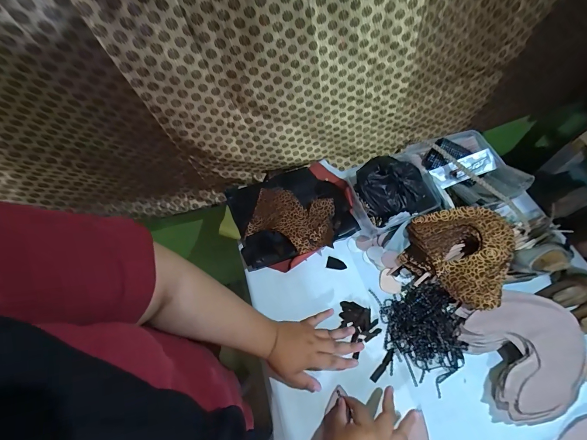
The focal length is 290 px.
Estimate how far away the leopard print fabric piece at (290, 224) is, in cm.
64.1
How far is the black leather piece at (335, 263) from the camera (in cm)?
62.1
